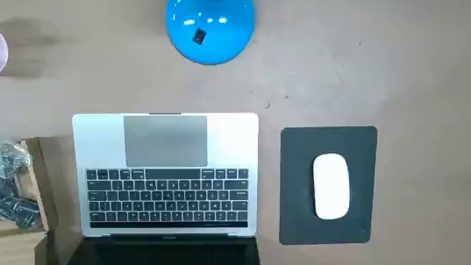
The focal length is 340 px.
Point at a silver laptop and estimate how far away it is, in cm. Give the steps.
Pixel: (163, 175)
Endpoints: (77, 175), (257, 175)
Apparent size = 257 - 77 = 180 px
Physical size: about 30.5 cm
Distance = focal length * physical size / apparent size = 340 * 30.5 / 180 = 57.6 cm
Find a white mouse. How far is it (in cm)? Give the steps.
Pixel: (331, 179)
Endpoints: (331, 153), (331, 218)
Apparent size = 218 - 153 = 65 px
Physical size: about 11.1 cm
Distance = focal length * physical size / apparent size = 340 * 11.1 / 65 = 58.1 cm
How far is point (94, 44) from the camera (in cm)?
53.5
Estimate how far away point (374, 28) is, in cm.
53.5
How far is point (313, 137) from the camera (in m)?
0.57
